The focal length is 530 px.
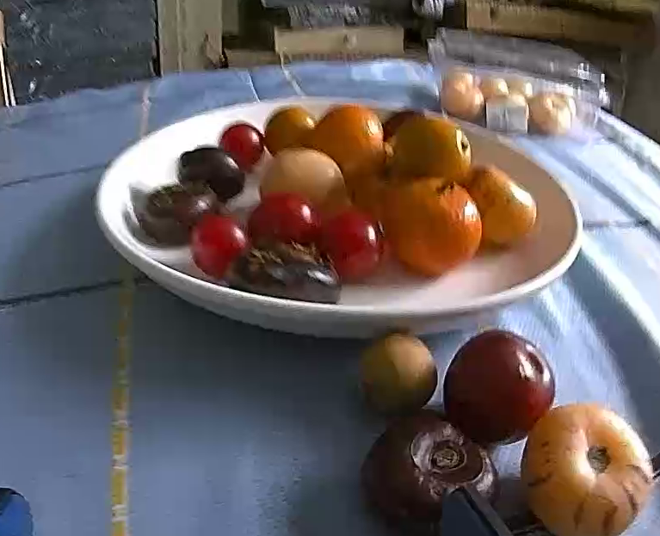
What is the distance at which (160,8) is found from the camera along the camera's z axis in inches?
46.04

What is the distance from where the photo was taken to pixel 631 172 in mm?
423

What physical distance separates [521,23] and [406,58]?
13.36 inches

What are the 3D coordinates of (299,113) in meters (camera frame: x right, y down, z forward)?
(-0.017, -0.100, 0.333)

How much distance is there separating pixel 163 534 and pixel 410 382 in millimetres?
93

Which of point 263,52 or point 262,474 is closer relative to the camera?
point 262,474

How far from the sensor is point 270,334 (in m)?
0.219

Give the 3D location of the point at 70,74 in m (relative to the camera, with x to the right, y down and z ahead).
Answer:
(-0.633, -0.519, 1.172)

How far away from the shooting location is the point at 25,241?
27.8cm

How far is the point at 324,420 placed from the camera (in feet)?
0.598

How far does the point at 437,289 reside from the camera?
238 mm

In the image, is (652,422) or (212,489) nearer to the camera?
(212,489)

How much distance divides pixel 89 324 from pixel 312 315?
109mm

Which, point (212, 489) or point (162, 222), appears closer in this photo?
point (212, 489)

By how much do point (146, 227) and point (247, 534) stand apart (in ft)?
0.527

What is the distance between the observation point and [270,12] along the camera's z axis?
126.1cm

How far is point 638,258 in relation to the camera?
0.297m
